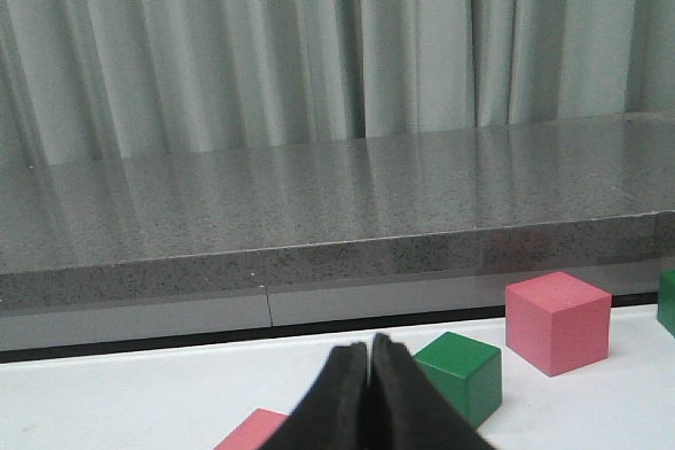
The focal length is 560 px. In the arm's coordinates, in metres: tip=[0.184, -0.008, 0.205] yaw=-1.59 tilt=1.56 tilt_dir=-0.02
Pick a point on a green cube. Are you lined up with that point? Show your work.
Green cube: at (461, 375)
Going straight down, the gripper lands: below the image
Gap right in the image ≈ 0.062 m
Gap up in the image ≈ 0.235 m
Image right, in the arm's axes = (cos(yaw), sin(yaw)) = (cos(-1.59), sin(-1.59)) = (-0.019, -1.000)
Image up, in the arm's axes = (-sin(yaw), cos(yaw)) = (1.000, -0.019)
Move = gap right · image right + gap up · image up = 0.062 · (-0.019, -1.000) + 0.235 · (1.000, -0.019) = (0.234, -0.066) m
New position = tip + move = (0.184, -0.008) + (0.234, -0.066) = (0.418, -0.074) m
Distance to move = √(0.234² + (-0.066)²) = 0.243 m
Lined up (within 0.02 m)? 0.243 ≥ 0.02, so no
